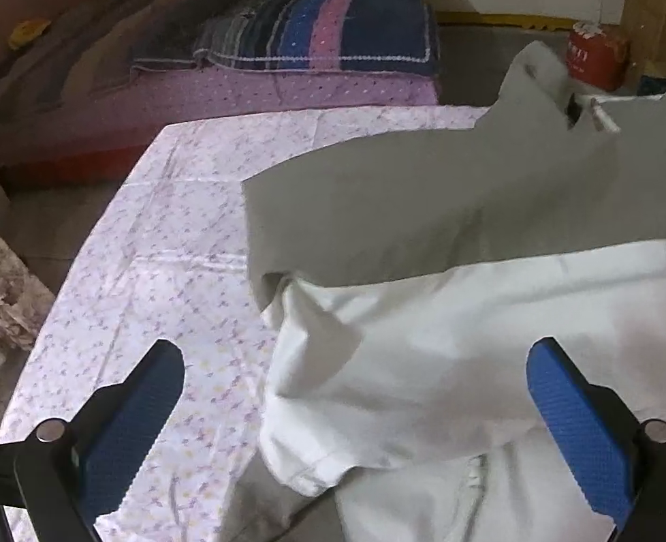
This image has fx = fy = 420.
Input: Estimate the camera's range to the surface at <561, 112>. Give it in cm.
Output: 24cm.
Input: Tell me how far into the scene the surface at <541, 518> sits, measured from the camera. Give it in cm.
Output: 16cm.
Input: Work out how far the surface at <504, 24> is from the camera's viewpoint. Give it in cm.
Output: 203cm.
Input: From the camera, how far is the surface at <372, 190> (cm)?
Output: 23cm.
